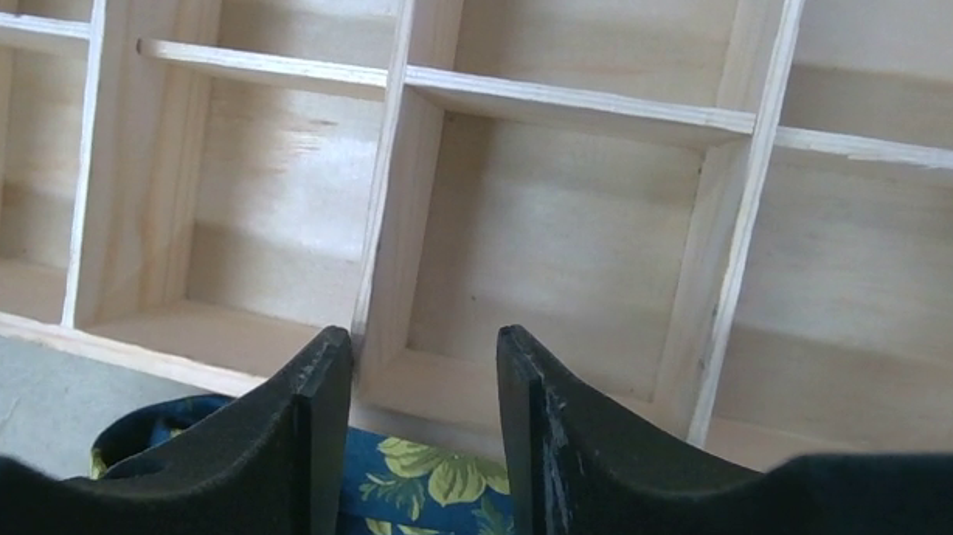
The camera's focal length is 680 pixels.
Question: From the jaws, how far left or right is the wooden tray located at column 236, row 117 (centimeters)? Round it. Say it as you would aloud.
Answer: Six centimetres left.

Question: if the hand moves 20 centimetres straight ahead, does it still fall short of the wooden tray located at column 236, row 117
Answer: No.

